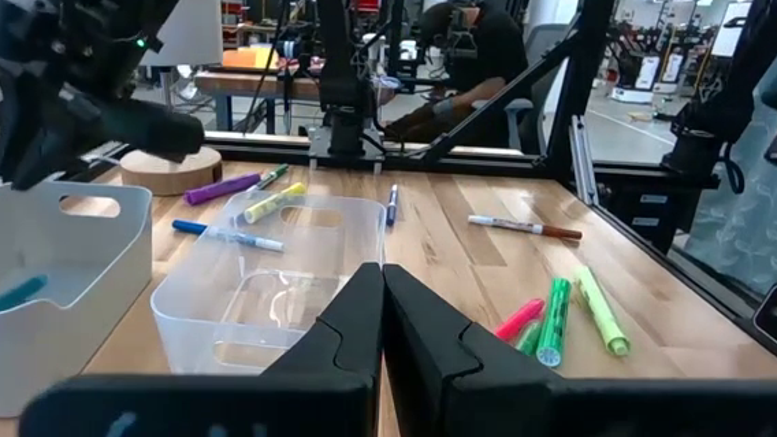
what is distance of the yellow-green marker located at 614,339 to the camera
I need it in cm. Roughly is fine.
35 centimeters.

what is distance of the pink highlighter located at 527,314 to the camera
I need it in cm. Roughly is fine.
38 centimeters.

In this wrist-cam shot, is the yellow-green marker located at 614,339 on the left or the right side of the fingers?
Right.

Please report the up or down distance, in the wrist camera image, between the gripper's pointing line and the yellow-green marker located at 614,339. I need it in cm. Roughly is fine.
Down by 16 centimeters.

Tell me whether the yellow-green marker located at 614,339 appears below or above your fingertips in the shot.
Below.

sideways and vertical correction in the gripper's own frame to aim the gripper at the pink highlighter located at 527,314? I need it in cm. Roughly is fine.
Right by 15 centimeters, then down by 16 centimeters.

